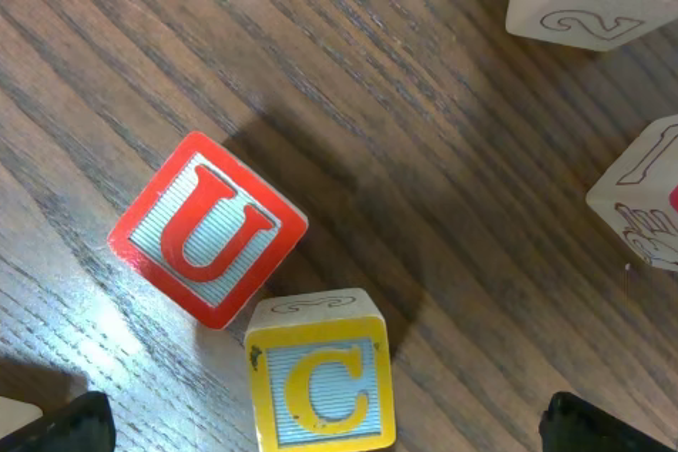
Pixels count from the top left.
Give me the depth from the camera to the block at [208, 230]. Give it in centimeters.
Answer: About 9.3 cm.
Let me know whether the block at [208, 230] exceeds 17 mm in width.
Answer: Yes.
